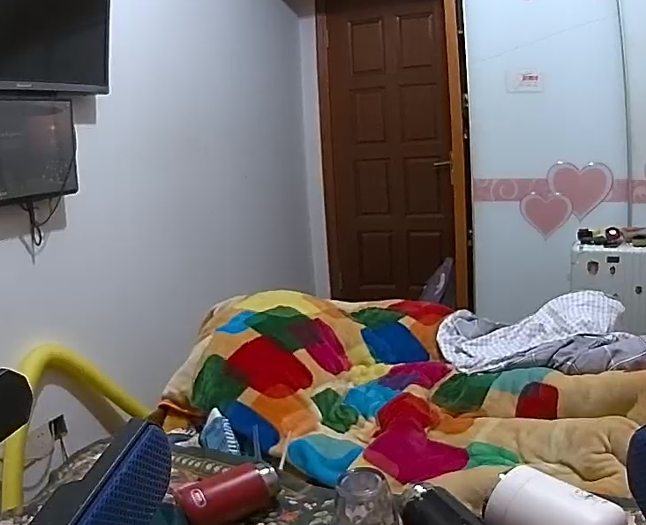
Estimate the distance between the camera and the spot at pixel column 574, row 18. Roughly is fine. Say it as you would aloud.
Two hundred one centimetres.

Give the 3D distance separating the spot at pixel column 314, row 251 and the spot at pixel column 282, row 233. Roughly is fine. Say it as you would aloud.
Forty-two centimetres.

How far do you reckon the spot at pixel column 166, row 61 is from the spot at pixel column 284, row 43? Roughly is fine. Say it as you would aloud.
One hundred twelve centimetres.

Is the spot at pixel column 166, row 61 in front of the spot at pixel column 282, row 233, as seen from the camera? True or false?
True.

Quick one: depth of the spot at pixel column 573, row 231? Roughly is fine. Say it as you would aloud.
Two hundred nineteen centimetres.

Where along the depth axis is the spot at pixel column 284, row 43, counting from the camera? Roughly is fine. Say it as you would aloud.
Three hundred centimetres.

